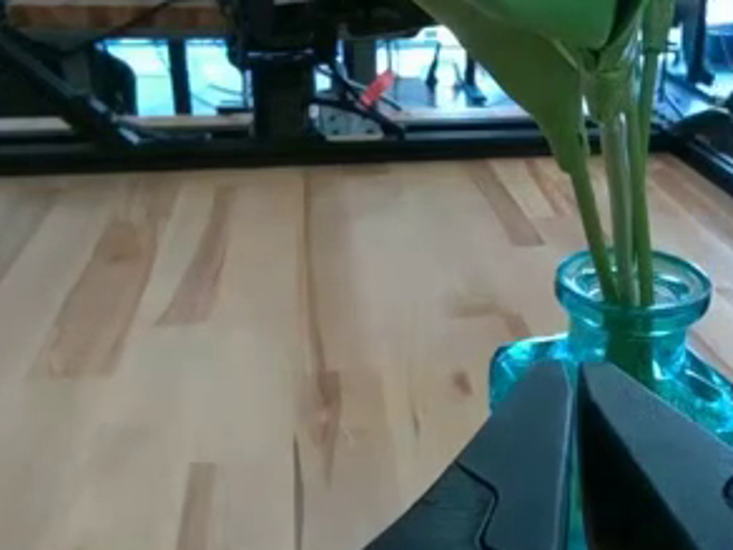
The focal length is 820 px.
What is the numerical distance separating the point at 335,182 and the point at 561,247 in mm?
219

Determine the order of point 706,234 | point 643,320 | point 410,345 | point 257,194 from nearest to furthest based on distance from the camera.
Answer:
point 643,320 → point 410,345 → point 706,234 → point 257,194

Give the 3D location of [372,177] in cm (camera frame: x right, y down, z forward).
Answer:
(0.8, -8.5, 71.4)

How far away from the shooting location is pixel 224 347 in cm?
45.9

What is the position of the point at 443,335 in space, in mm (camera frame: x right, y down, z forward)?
(44, 34, 462)

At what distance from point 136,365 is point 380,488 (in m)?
0.163

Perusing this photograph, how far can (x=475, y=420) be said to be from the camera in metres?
0.386

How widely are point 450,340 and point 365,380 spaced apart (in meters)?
0.060

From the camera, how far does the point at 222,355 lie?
0.451m

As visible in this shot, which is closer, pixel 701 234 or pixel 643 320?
pixel 643 320

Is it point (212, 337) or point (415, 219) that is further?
point (415, 219)

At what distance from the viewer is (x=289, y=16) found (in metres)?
0.526

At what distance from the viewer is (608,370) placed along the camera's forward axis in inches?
3.85

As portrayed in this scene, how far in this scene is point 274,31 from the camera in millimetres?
526

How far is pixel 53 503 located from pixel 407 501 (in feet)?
0.463

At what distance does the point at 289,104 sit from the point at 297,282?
24.9 cm

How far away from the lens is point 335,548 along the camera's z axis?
1.044ft

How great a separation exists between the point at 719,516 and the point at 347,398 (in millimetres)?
352

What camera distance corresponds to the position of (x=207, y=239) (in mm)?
595

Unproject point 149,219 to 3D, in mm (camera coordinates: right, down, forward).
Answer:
(-155, -41, 633)

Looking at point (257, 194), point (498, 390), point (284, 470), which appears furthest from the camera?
point (257, 194)

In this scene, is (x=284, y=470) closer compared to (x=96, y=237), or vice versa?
(x=284, y=470)

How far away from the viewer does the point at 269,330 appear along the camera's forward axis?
474mm
